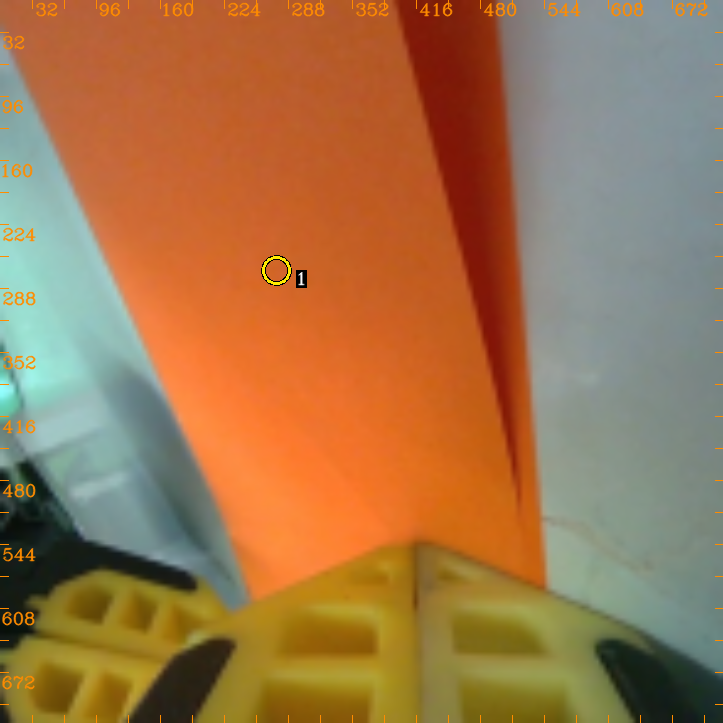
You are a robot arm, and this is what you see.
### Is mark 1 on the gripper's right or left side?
left

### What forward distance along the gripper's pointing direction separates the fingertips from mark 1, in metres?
0.019

